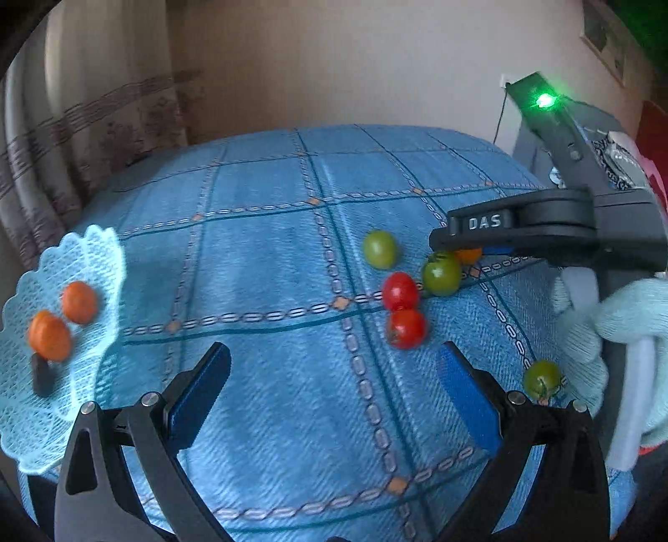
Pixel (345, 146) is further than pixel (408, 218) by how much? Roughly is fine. That's about 12 centimetres.
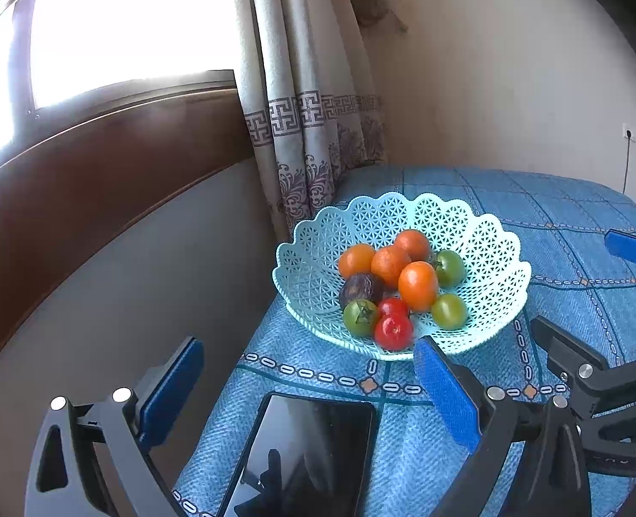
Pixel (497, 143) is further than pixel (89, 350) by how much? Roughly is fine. That's about 76 centimetres.
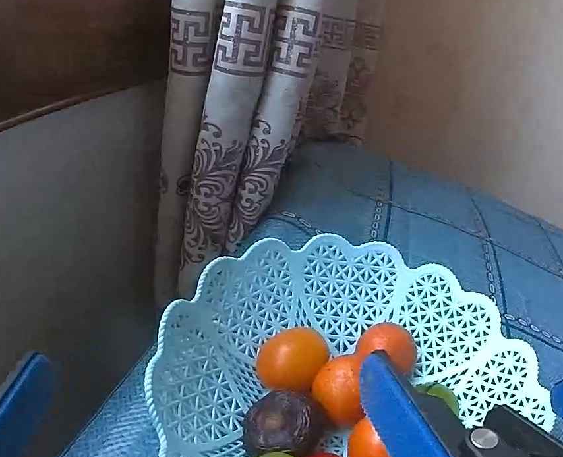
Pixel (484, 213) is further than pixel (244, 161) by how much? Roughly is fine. That's about 18 centimetres.
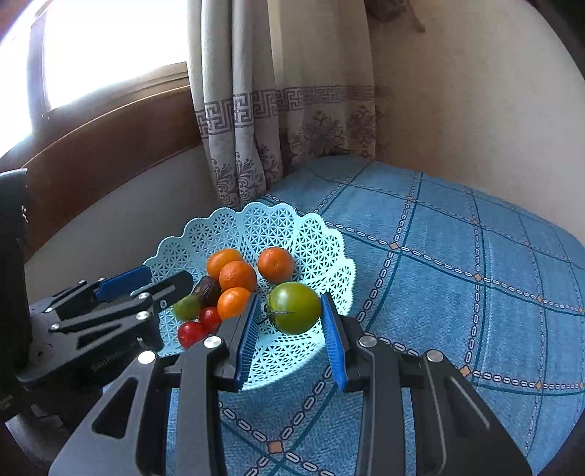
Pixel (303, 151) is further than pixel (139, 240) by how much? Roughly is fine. That's about 15 centimetres.
